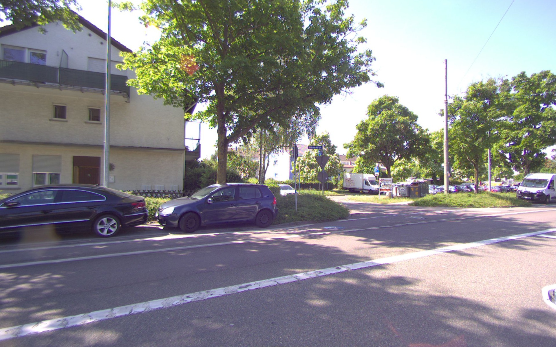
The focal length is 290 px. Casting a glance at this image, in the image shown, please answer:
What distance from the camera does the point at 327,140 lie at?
45357 millimetres

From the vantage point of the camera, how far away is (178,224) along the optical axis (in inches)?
345

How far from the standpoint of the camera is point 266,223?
33.2 feet

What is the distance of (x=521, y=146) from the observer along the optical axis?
29226 mm

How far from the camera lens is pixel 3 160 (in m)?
14.7

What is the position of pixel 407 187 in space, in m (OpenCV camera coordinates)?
(14.00, 1.29, 31.44)

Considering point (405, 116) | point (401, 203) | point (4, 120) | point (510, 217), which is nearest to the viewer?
point (510, 217)

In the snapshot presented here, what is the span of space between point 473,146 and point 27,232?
26271mm

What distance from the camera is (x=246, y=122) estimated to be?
12383 mm

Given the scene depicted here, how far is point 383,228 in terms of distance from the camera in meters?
8.73

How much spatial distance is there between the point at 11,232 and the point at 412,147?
30540 mm

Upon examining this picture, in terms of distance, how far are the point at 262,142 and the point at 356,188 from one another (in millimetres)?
28658

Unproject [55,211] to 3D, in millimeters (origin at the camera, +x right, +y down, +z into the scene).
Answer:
(-5851, 903, 7428)

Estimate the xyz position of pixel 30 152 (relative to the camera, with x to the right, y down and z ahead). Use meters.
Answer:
(-13.18, -1.18, 15.04)

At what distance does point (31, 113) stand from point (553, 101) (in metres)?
41.5

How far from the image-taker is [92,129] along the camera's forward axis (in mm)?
16096

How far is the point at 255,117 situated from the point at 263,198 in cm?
369

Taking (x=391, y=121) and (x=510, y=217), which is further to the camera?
(x=391, y=121)

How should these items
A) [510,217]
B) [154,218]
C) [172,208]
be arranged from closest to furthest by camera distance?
[172,208]
[154,218]
[510,217]

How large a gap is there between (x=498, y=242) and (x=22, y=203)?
452 inches

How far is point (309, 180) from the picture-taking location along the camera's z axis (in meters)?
51.3

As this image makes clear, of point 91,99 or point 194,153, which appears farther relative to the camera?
point 194,153

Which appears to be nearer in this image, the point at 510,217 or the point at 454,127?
the point at 510,217
